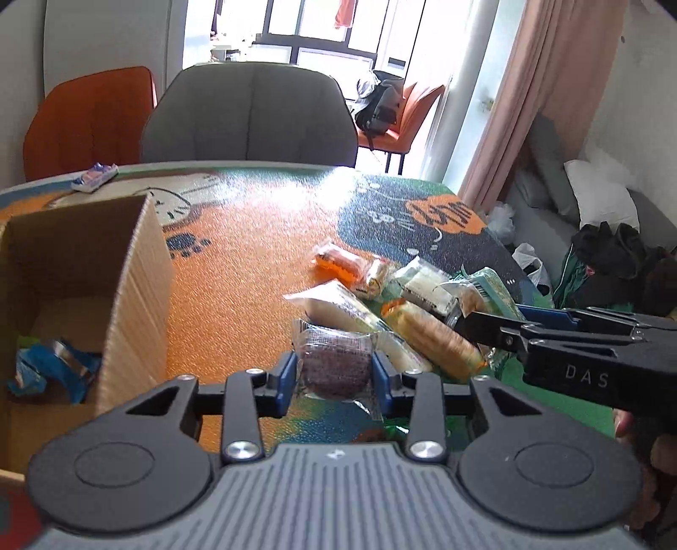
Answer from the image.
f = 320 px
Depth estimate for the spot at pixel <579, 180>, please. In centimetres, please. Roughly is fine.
143

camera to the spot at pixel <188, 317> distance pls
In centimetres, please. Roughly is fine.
25

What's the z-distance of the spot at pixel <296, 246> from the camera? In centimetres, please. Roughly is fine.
35

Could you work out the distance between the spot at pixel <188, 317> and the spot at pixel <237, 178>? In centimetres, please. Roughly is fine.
28

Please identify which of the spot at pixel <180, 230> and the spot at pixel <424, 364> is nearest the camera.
spot at pixel <424, 364>

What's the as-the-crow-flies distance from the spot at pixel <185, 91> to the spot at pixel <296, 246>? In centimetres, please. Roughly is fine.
50

